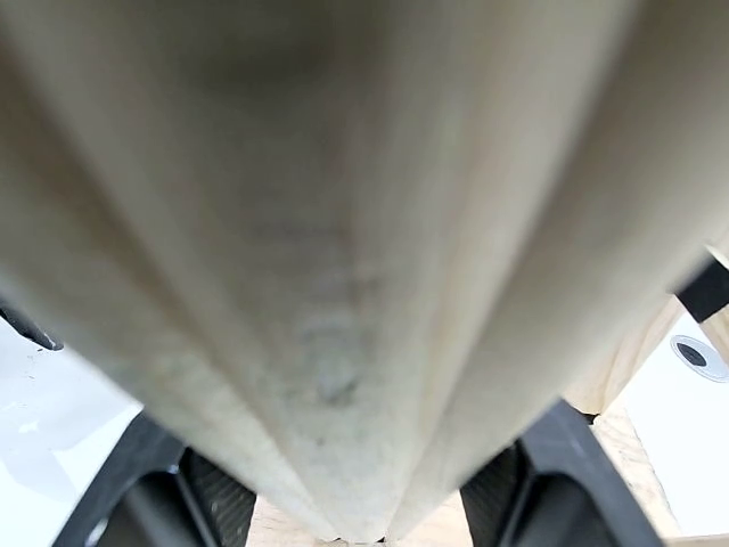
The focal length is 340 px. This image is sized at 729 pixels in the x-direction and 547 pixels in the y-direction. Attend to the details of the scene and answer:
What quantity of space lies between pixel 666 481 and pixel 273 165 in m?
0.30

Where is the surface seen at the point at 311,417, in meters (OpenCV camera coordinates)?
(-0.008, 0.019, 0.055)

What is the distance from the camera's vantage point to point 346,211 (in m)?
0.04

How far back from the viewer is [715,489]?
8.61 inches

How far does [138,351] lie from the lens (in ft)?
0.17

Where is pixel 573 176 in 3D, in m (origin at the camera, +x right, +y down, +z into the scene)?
(0.025, -0.014, 0.041)

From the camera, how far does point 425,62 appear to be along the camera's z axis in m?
0.04

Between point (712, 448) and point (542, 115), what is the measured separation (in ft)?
1.09

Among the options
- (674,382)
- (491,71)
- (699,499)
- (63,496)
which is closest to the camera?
(491,71)

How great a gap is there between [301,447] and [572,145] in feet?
0.19

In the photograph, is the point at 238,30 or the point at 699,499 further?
the point at 699,499

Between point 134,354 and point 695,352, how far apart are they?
425 millimetres

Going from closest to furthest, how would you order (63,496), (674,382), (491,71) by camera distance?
(491,71)
(63,496)
(674,382)

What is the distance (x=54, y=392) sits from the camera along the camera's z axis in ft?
0.66

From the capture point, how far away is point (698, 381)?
285 mm

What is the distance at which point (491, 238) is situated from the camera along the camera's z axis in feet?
0.14

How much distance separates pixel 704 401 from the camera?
10.64 inches

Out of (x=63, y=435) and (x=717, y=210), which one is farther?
(x=63, y=435)

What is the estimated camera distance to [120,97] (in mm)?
44

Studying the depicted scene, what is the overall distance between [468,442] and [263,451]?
0.118 feet

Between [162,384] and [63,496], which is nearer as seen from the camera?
[162,384]

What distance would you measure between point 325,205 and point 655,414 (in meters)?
0.32

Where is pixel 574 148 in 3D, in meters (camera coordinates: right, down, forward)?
(0.025, -0.017, 0.040)
